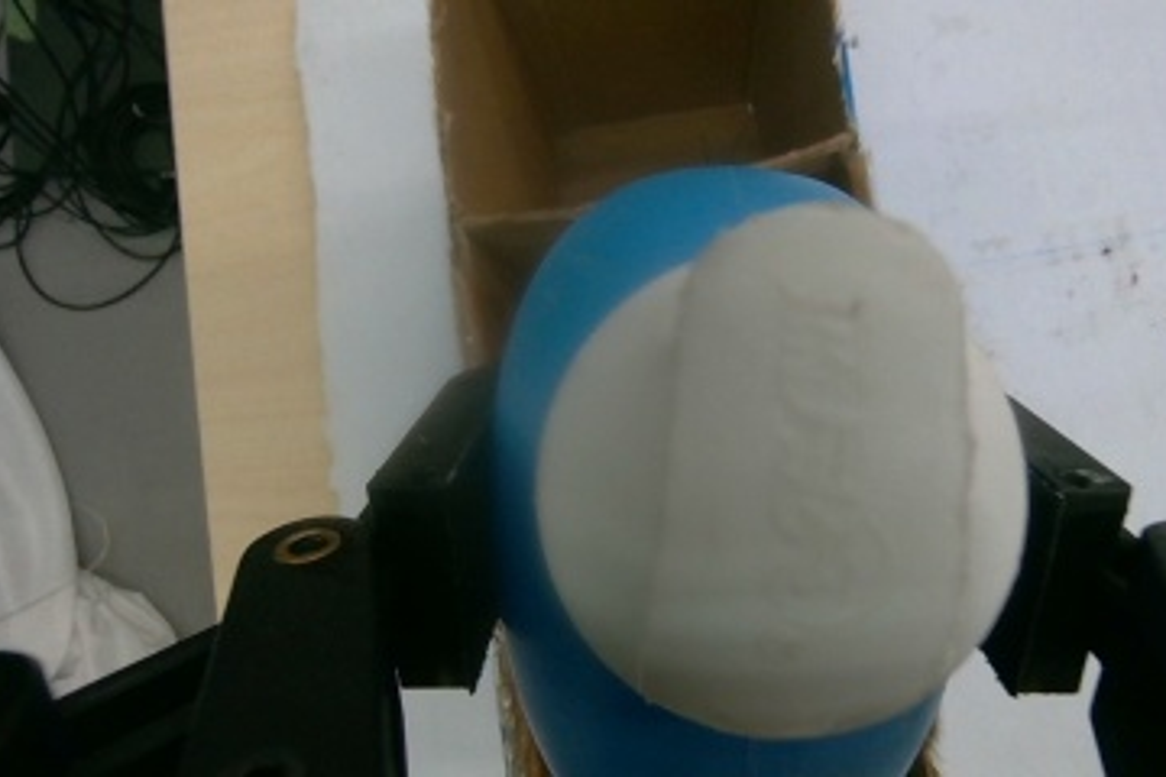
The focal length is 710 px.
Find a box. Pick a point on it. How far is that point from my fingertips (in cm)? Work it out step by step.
Where the fingertips would meet: at (705, 435), depth ≈ 11.4 cm
Box: at (639, 111), depth ≈ 32.5 cm
Ahead = object depth - fingertip depth = 32.5 - 11.4 = 21.1 cm
Right of the fingertips ≈ -1.2 cm
Down from the fingertips ≈ -13.6 cm
Straight-line distance = √(ahead² + right² + down²) = √(21.1² + (-1.2)² + (-13.6)²) = 25.1 cm
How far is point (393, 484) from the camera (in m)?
0.075
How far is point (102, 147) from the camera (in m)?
1.060
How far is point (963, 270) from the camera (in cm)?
31.7
